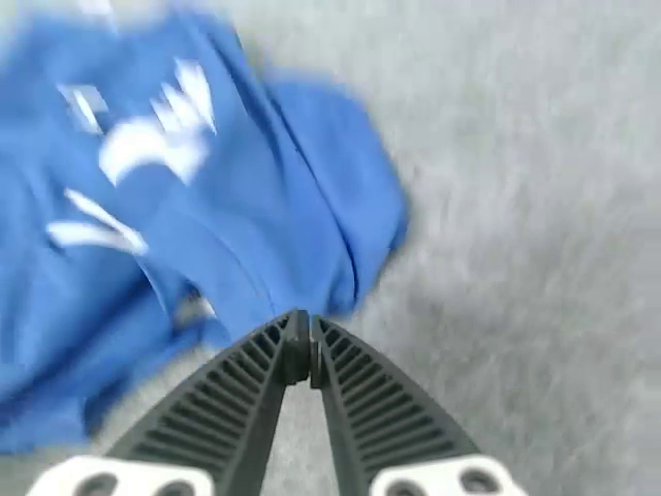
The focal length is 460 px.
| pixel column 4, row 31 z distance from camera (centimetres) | 29.0 |
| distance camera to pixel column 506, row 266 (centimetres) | 20.9 |
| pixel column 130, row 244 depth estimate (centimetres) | 19.7 |
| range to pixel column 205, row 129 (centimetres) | 21.4 |
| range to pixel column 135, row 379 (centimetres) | 20.1 |
